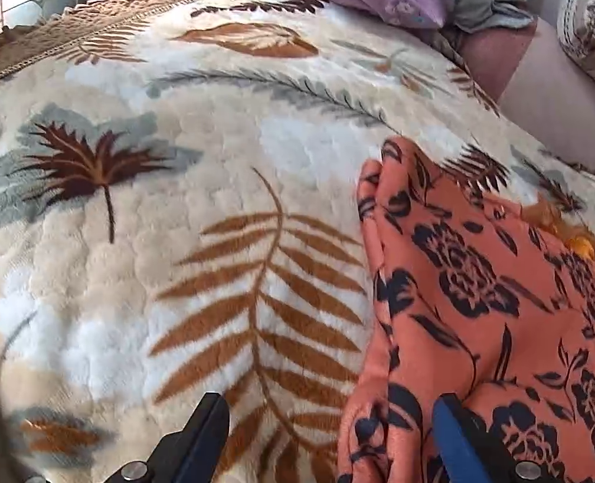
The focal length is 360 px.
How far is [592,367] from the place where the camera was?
7.49 inches

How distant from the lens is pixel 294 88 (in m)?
0.32

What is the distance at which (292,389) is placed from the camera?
147mm

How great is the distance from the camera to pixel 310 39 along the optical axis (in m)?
0.42

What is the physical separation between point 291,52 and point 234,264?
0.30 meters

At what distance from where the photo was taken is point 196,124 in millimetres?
252

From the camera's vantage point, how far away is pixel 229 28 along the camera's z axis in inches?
15.49

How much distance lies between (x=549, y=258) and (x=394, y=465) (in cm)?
23.1

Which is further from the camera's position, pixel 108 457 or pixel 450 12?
pixel 450 12

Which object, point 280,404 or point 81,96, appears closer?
point 280,404

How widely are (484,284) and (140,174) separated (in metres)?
0.22

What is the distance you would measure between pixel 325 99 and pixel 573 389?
0.32m

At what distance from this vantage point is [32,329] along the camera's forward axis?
0.13 metres

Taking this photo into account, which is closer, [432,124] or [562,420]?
[562,420]

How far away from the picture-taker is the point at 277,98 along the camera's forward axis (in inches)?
12.00

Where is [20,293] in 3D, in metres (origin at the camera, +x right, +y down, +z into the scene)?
(-0.137, 0.018, 0.138)

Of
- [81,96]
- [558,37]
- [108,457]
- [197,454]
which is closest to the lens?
[197,454]

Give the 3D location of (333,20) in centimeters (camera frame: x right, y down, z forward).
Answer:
(4.6, -34.5, 48.3)

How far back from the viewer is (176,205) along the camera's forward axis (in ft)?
0.64

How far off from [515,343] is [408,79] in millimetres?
378

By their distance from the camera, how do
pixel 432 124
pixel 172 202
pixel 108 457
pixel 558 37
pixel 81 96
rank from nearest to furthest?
pixel 108 457 → pixel 172 202 → pixel 81 96 → pixel 432 124 → pixel 558 37

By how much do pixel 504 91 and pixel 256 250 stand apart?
564 millimetres

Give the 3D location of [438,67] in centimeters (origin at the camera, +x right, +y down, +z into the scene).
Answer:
(21.0, -28.2, 49.1)
